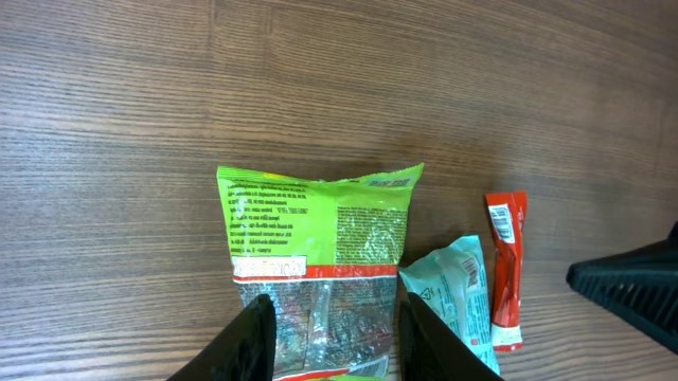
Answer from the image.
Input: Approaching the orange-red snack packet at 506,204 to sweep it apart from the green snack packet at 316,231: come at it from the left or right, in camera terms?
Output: Left
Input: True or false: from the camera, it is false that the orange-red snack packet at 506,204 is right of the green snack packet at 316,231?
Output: False
